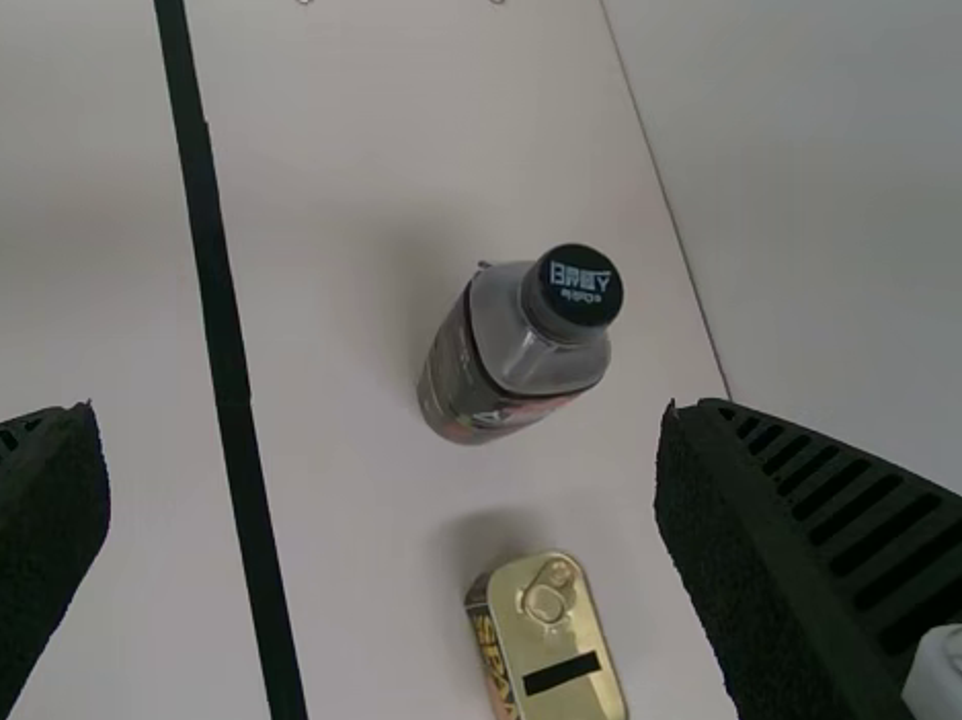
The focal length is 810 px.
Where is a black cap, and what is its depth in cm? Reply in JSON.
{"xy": [573, 286], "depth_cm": 33.0}
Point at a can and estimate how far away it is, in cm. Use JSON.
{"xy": [550, 675], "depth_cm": 39.6}
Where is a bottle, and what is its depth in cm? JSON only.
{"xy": [524, 347], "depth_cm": 34.8}
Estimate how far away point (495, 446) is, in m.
0.475
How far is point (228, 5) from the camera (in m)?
0.524
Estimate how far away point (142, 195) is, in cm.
46.8
